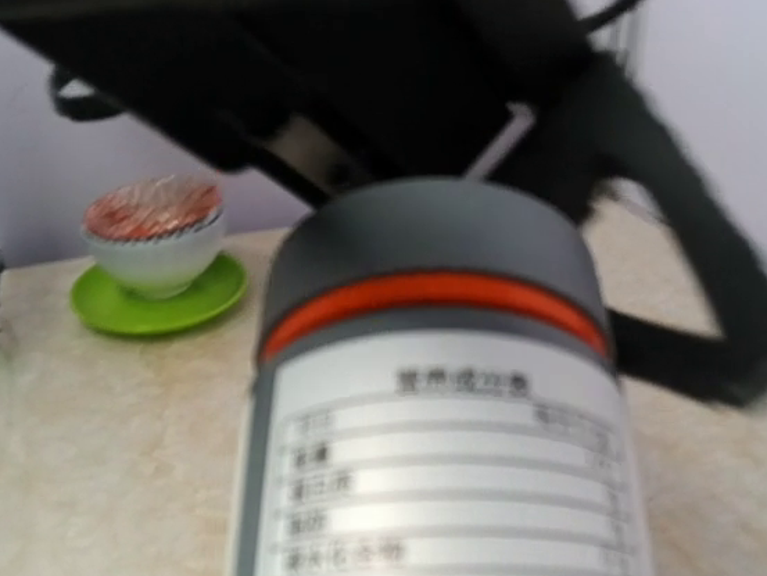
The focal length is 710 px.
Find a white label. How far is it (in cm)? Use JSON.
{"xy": [452, 517], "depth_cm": 6.1}
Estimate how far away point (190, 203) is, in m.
0.585
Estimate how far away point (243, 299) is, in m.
0.597
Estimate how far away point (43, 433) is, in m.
0.428
